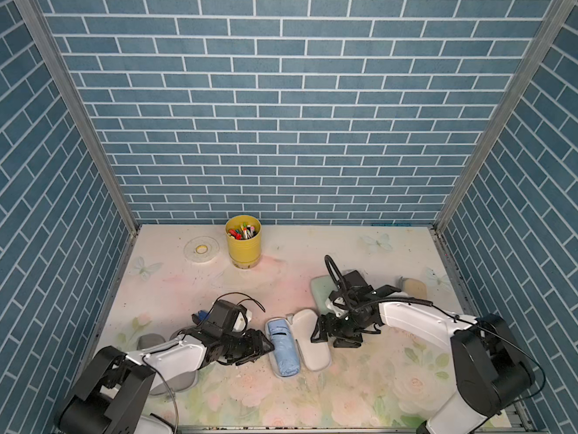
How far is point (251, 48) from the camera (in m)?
0.799
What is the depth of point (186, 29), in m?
0.771
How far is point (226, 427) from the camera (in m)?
0.816
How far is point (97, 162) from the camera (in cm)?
101.8
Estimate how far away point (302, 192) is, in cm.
114.6
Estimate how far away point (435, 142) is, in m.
1.002
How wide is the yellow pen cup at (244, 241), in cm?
10.6
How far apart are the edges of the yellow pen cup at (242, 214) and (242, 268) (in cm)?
18.2
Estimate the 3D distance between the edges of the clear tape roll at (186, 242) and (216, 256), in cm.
12.8
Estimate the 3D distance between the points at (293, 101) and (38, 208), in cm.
70.5
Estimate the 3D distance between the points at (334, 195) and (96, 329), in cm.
91.2
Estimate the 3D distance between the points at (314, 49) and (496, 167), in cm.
64.0
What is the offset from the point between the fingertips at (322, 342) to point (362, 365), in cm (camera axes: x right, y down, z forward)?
11.3, 6.6, 0.9
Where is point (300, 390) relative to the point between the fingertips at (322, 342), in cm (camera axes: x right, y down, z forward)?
-6.3, 11.7, -3.6
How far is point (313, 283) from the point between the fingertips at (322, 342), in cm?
20.7
